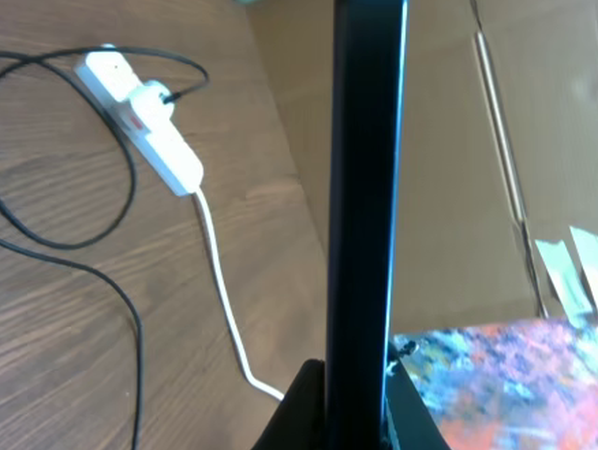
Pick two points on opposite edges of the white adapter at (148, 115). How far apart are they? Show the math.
Real size ≈ 19.8 cm
Edges: (95, 53), (201, 176)
Size in pixels = √((201 - 95)² + (176 - 53)²) = 162 px
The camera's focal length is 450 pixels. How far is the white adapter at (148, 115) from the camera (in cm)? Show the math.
Depth = focal length × real size / size in pixels = 450 × 19.8 / 162 = 55.0 cm
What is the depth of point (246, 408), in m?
0.656
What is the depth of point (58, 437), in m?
0.398
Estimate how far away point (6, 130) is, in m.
0.415
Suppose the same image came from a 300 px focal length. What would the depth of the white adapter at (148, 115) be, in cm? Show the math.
Depth = focal length × real size / size in pixels = 300 × 19.8 / 162 = 36.7 cm
